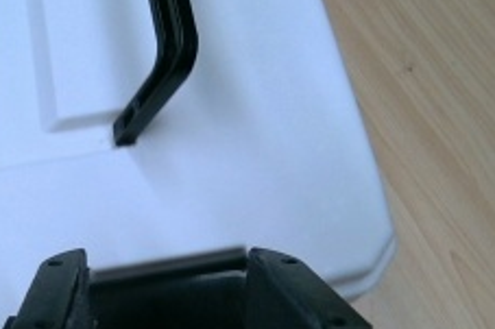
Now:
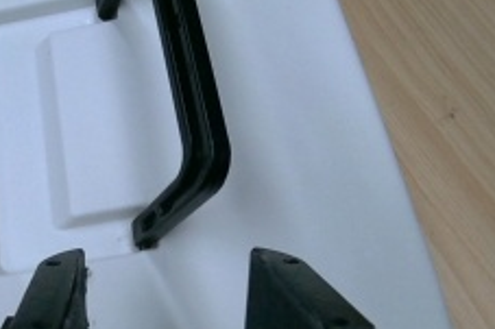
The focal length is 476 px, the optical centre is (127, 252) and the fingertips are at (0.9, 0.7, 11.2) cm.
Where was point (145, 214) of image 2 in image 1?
[124, 113]
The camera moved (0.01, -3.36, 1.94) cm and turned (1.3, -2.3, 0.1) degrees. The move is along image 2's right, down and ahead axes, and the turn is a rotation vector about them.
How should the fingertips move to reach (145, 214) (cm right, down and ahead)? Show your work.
Match in image 1: (124, 113)
Lens distortion: small
Corrected for the turn = (124, 113) rotated by (-1.3, 2.3, -0.1) degrees = (143, 125)
Parallax in y = 125 - 214 = -89 px
Pixels from centre = 125 - 252 = -127 px
Depth = (focal length * move down - pixels from centre * move ahead) / parallax = (476 * (-3.36) - (-127) * 1.94) / (-89) = (-1599.36 - (-246.38)) / (-89) = -1352.98 / (-89) = 15.2 cm
Right of the camera = (x - centre x) * depth / focal length = (145 - 127) * 15.2 / 476 = 0.6 cm
Down from the camera = (y - centre y) * depth / focal length = (214 - 252) * 15.2 / 476 = -1.2 cm
From the fingertips = (right, down, depth) - fingertips = (0.6, -1.2, 15.2) - (0.9, 0.7, 11.2) = (-0.3, -1.9, 4.0) cm
Would the fingertips close on that exact spot? no
